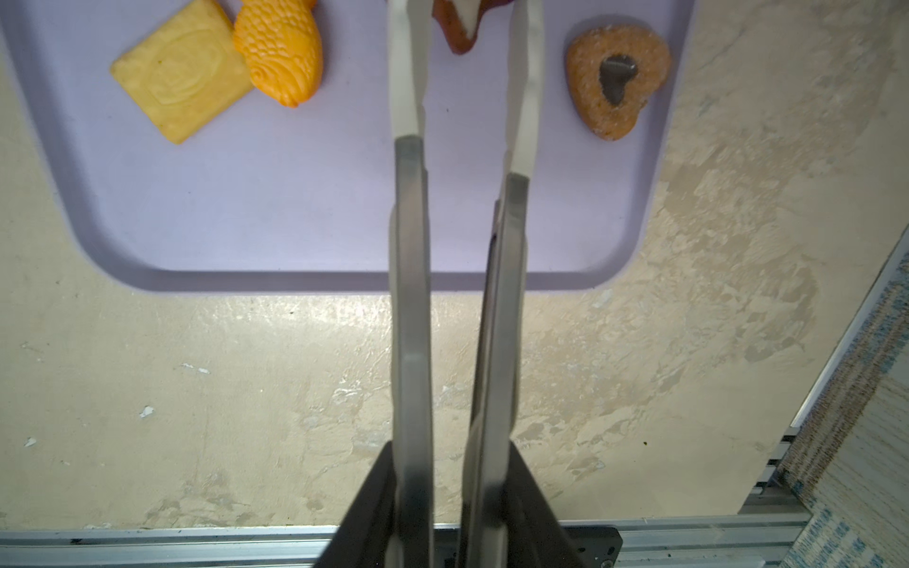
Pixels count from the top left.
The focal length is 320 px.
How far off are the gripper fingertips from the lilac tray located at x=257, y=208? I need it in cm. around 16.4 cm
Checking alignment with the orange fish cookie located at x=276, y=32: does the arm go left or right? left
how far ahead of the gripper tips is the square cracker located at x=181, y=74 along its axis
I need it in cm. around 10.8 cm
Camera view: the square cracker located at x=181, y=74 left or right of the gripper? left
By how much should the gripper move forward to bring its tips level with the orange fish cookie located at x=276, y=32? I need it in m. around 0.104 m
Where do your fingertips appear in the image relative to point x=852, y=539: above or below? above
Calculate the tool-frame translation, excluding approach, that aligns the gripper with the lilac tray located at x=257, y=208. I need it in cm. left by 11.0 cm, then up by 4.2 cm
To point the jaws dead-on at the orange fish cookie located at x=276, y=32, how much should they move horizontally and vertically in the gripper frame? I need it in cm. left by 7.6 cm, then up by 11.6 cm
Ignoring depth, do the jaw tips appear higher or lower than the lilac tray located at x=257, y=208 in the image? lower
